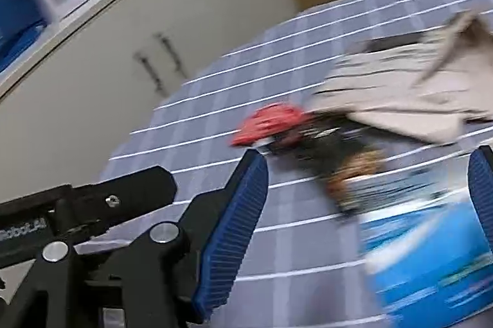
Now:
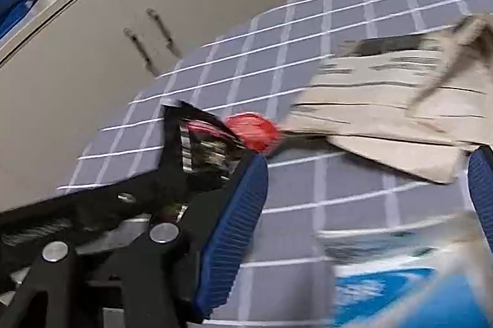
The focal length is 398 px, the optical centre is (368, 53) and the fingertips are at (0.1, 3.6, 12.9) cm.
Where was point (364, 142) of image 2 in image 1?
[379, 115]
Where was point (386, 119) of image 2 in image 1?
[396, 97]
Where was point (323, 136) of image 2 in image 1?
[343, 114]
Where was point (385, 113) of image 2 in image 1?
[395, 92]
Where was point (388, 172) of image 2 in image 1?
[400, 139]
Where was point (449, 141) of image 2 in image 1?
[450, 110]
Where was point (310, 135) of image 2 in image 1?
[332, 114]
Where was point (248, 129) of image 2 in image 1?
[277, 114]
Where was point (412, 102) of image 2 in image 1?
[417, 82]
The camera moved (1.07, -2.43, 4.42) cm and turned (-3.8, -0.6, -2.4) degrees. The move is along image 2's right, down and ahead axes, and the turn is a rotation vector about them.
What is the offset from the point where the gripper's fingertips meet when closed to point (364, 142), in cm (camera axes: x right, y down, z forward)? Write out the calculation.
Same point in image 1: (379, 115)
Lens distortion: small
With the camera's turn undone = (379, 115) rotated by (3.8, 0.6, 2.4) degrees = (381, 89)
Shift in y = 89 - 142 = -53 px
Pixels from centre = 89 - 53 = 36 px
Depth = (focal length · move down - pixels from centre · move ahead) / shift = (398 · (-2.43) - 36 · 4.42) / (-53) = (-967.14 - 159.12) / (-53) = -1126.26 / (-53) = 21.3 cm
Right of the camera = (x - centre x) · depth / focal length = (364 - 368) · 21.3 / 398 = -0.2 cm
Down from the camera = (y - centre y) · depth / focal length = (142 - 53) · 21.3 / 398 = 4.8 cm
Offset = (right, down, depth) - fingertips = (-0.2, 4.8, 21.3) - (0.1, 3.6, 12.9) = (-0.3, 1.2, 8.4) cm
Between the fingers? no
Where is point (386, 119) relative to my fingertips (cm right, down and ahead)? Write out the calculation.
Same point in image 1: (396, 97)
Lens distortion: small
With the camera's turn undone = (396, 97) rotated by (3.8, 0.6, 2.4) degrees = (399, 72)
Shift in y = 72 - 119 = -47 px
Pixels from centre = 72 - 53 = 19 px
Depth = (focal length · move down - pixels from centre · move ahead) / shift = (398 · (-2.43) - 19 · 4.42) / (-47) = (-967.14 - 83.98) / (-47) = -1051.12 / (-47) = 22.4 cm
Right of the camera = (x - centre x) · depth / focal length = (386 - 368) · 22.4 / 398 = 1.0 cm
Down from the camera = (y - centre y) · depth / focal length = (119 - 53) · 22.4 / 398 = 3.7 cm
Offset = (right, down, depth) - fingertips = (1.0, 3.7, 22.4) - (0.1, 3.6, 12.9) = (0.9, 0.1, 9.5) cm
Between the fingers? no
